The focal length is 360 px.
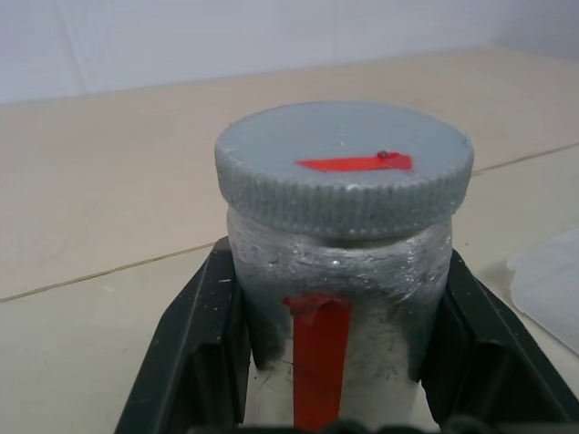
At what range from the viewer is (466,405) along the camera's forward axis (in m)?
0.064

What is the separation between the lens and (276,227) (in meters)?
0.055

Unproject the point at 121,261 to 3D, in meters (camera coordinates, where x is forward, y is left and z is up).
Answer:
(0.198, 0.093, -0.025)

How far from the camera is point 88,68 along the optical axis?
45.2 cm

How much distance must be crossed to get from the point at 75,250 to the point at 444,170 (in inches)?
8.35

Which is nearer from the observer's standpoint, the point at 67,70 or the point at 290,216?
the point at 290,216

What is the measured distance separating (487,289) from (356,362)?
1.14 inches

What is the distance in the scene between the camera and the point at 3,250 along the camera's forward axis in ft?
0.673

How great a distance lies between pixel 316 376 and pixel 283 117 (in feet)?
0.167

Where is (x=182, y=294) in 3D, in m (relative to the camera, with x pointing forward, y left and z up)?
(0.067, 0.020, -0.014)

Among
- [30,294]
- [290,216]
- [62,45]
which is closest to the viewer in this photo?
[290,216]

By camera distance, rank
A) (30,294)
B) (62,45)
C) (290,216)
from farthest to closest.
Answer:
(62,45), (30,294), (290,216)

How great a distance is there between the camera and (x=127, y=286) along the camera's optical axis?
18.3 cm

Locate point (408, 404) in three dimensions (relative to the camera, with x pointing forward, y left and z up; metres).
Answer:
(0.076, -0.025, -0.040)

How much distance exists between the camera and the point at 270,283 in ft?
0.200

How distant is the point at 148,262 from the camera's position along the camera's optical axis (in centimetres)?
19.7

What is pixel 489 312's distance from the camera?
63 mm

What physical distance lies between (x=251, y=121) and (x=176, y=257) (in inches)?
5.70

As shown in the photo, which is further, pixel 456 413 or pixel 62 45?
pixel 62 45

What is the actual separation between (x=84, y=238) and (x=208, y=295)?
0.183m

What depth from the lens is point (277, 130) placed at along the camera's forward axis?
0.221ft

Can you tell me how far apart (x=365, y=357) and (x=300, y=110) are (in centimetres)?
5.1

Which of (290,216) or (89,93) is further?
(89,93)
